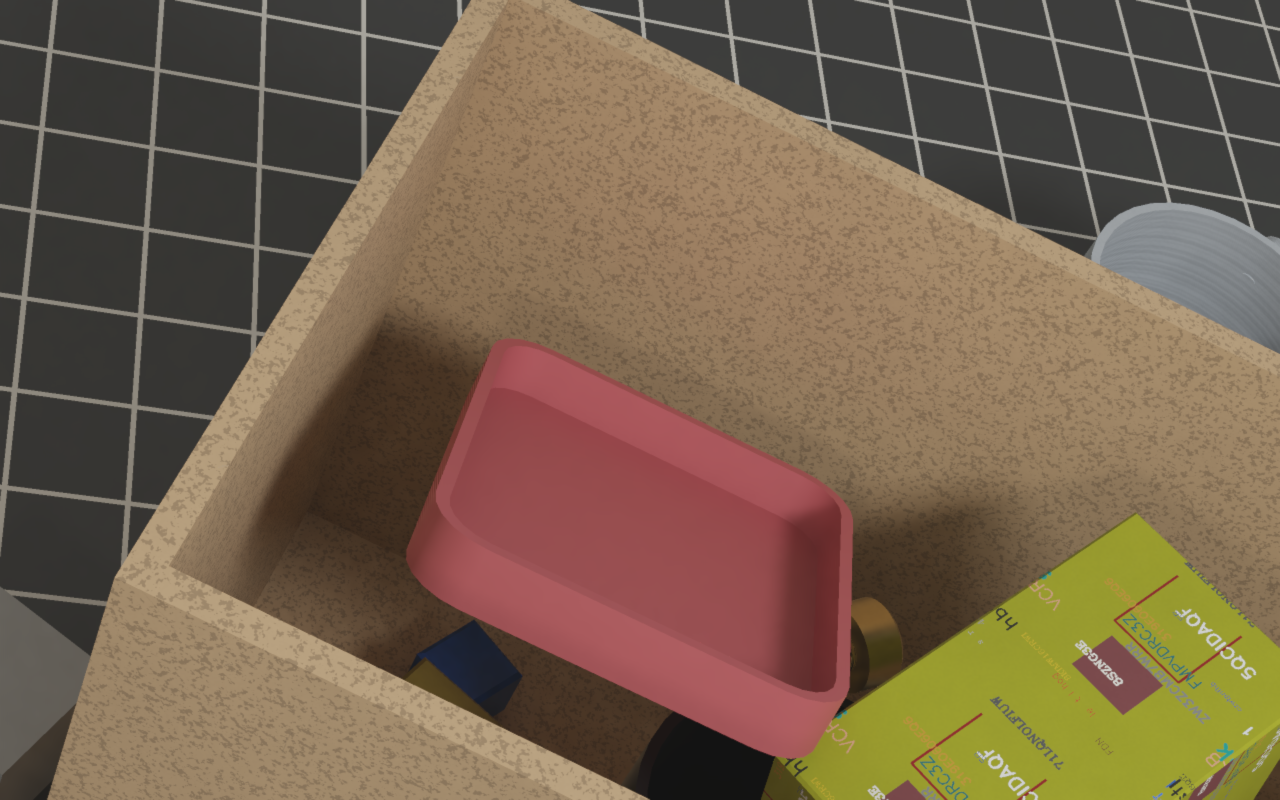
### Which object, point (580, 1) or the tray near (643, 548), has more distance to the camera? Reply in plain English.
I'd go with point (580, 1).

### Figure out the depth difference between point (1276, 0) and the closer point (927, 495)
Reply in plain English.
41.4 cm more distance.

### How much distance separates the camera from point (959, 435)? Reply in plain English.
Maybe 64.1 cm.

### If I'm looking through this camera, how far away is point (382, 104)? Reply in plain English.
The camera is 86.4 cm from point (382, 104).

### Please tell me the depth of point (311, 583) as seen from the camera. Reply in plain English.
It's about 73.4 cm away.

